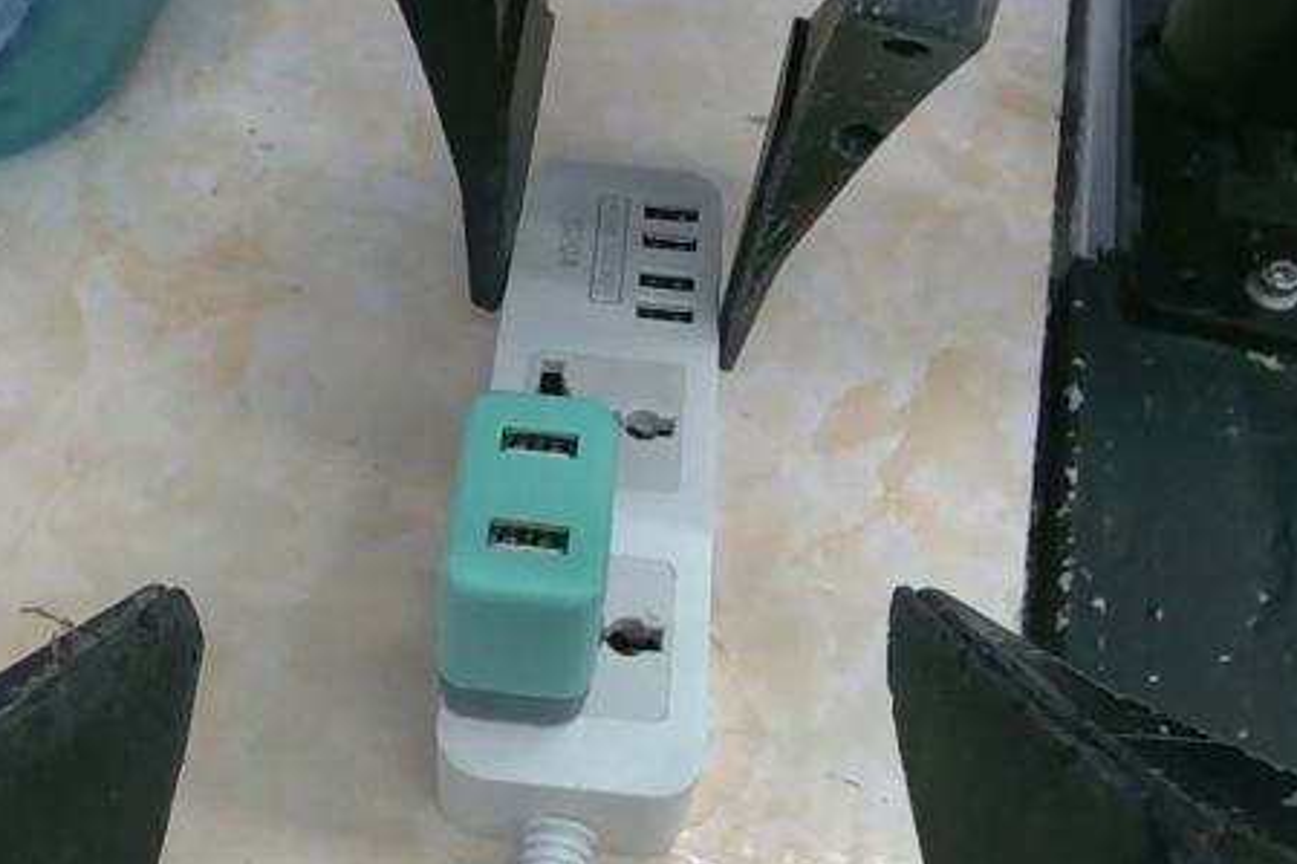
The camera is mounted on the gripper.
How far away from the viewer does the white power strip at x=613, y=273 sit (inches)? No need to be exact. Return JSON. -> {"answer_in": 11}
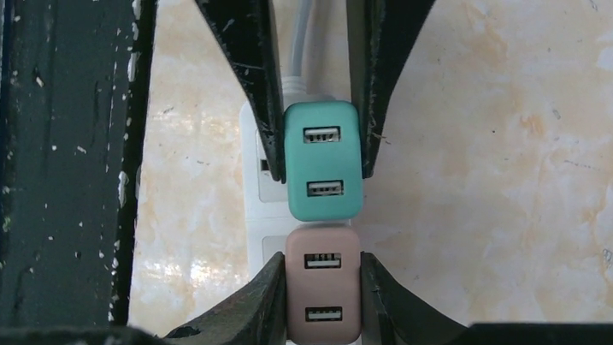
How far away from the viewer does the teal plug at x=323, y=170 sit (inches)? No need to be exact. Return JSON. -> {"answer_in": 5}
